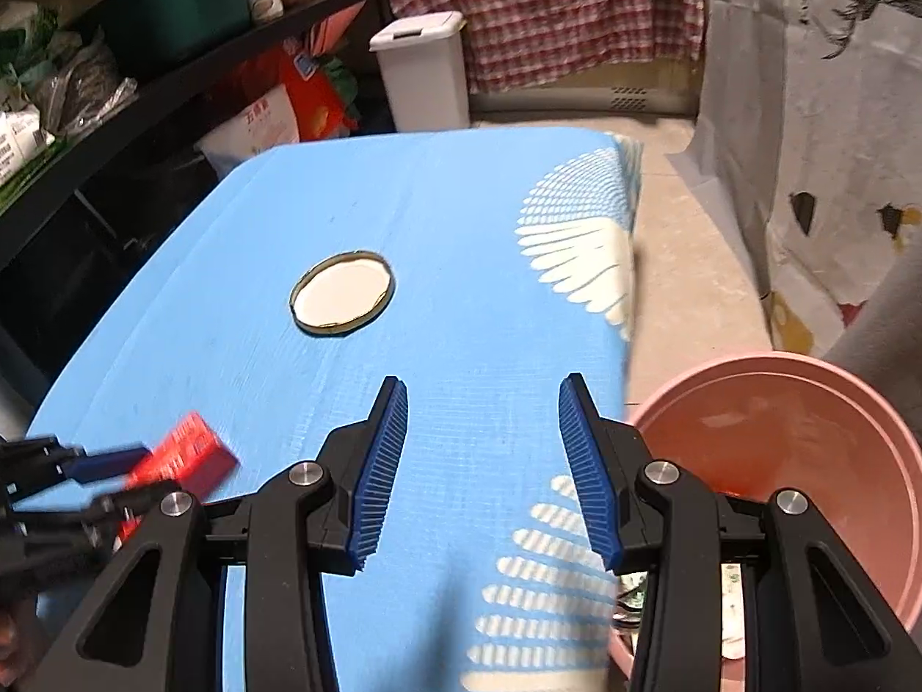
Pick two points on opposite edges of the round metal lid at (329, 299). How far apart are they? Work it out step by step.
Real size ≈ 8.0 cm
Opposite edges: (292, 316), (392, 271)
Size in the image = √((392 − 292)² + (316 − 271)²) = 110 px
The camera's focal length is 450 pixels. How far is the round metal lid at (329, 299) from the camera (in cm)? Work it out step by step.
Distance = focal length × real size / size in the image = 450 × 8.0 / 110 = 32.7 cm
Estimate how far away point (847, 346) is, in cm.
30.0
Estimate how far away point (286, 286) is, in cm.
33.0
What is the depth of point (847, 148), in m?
0.348
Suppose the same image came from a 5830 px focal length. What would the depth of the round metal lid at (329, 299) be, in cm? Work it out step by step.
Distance = focal length × real size / size in the image = 5830 × 8.0 / 110 = 424.0 cm
